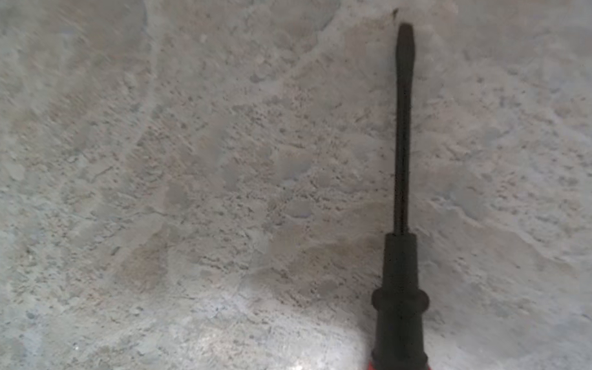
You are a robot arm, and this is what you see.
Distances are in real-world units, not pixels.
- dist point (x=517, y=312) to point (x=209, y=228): 89 mm
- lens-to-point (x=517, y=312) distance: 115 mm
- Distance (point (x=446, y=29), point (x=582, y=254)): 66 mm
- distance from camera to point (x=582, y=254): 111 mm
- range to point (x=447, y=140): 112 mm
